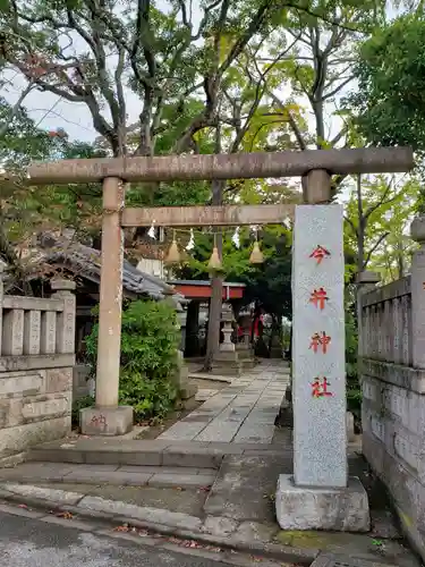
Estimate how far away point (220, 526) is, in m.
5.047
